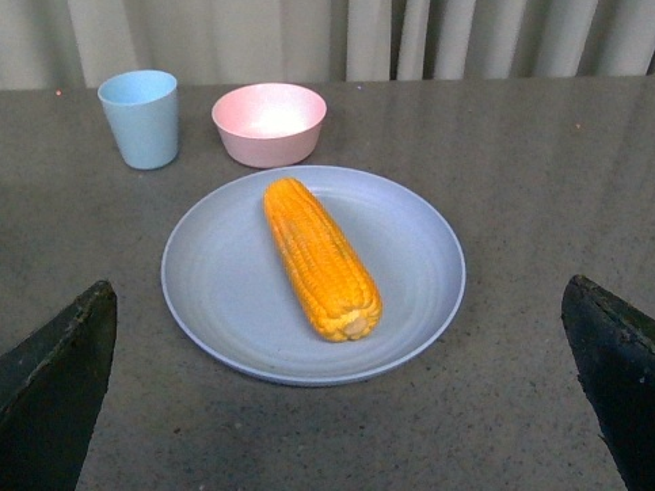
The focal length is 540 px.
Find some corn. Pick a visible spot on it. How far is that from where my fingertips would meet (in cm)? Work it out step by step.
Where the fingertips would meet: pixel (335, 293), depth ≈ 10.0 cm
Corn: pixel (336, 290), depth ≈ 34.8 cm
Ahead = object depth − fingertip depth = 34.8 − 10.0 = 24.8 cm
Right of the fingertips ≈ 2.0 cm
Down from the fingertips ≈ 5.4 cm
Straight-line distance = √(ahead² + right² + down²) = √(24.8² + 2.0² + 5.4²) = 25.5 cm
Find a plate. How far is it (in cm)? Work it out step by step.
Location: (228, 293)
Edge pixels: (162, 276), (464, 276)
Apparent size = 464 − 162 = 302 px
Real size ≈ 21.5 cm
Depth = focal length × real size ÷ apparent size = 540 × 21.5 ÷ 302 = 38.4 cm
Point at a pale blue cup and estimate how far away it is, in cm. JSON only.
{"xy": [152, 107], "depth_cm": 50.6}
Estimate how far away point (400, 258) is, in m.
0.425
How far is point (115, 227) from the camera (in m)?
0.475
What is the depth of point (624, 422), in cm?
8.4
